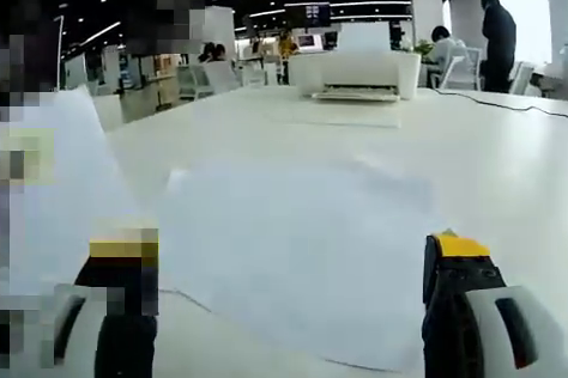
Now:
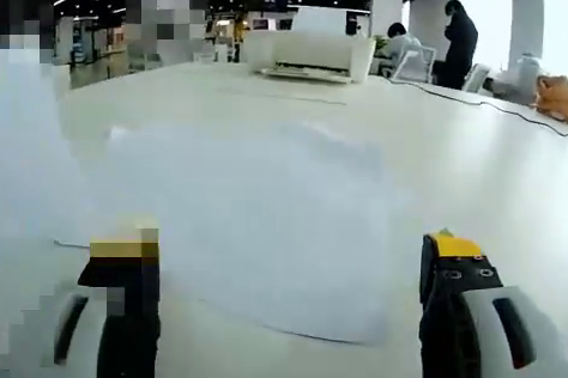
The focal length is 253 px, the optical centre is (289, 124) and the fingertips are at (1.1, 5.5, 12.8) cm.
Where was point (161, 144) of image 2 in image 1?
[218, 186]
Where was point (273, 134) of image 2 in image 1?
[325, 171]
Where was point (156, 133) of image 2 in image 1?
[213, 172]
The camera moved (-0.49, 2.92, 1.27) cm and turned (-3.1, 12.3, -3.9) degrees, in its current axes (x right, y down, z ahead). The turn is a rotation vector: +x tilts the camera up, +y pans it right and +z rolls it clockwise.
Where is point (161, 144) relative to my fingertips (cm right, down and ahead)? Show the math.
Same point in image 1: (218, 186)
Lens distortion: large, but it mostly cancels out here
Corrected for the turn = (218, 186) rotated by (3.1, -12.3, 3.9) degrees = (152, 169)
Parallax in y = 169 - 144 = 25 px
Pixels from centre = 169 - 124 = 45 px
Depth = (focal length · move down - pixels from centre · move ahead) / parallax = (253 · 2.92 - 45 · 1.27) / 25 = (738.76 - 57.15) / 25 = 681.61 / 25 = 27.3 cm
Right of the camera ≈ -15.3 cm
Down from the camera ≈ 2.4 cm
From the fingertips = (right, down, depth) - fingertips = (-15.3, 2.4, 27.3) - (1.1, 5.5, 12.8) = (-16.4, -3.1, 14.5) cm
Between the fingers? no
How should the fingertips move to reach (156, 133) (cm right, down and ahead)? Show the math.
Same point in image 1: (213, 172)
Lens distortion: too large to triangulate
Depth ≈ 29.4 cm
Right of the camera ≈ -17.2 cm
Down from the camera ≈ 1.2 cm
From the fingertips = (right, down, depth) - fingertips = (-17.2, 1.2, 29.4) - (1.1, 5.5, 12.8) = (-18.3, -4.3, 16.6) cm
Between the fingers? no
